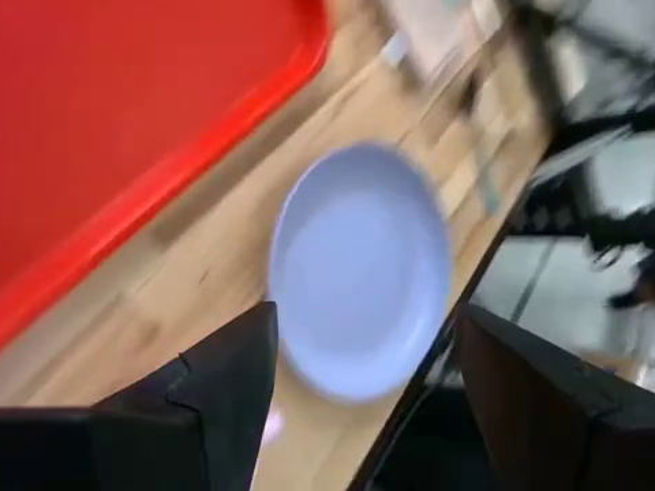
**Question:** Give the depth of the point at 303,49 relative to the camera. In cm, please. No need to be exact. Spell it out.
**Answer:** forty-one centimetres

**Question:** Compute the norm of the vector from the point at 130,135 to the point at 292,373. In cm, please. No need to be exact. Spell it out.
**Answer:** twenty-five centimetres

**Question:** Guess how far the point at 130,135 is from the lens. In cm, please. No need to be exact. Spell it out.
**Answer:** thirty-two centimetres

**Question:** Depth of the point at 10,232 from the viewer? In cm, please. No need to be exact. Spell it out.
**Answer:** twenty-seven centimetres

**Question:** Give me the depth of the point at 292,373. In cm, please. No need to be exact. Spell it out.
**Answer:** forty-two centimetres

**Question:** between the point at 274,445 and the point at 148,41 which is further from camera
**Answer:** the point at 274,445

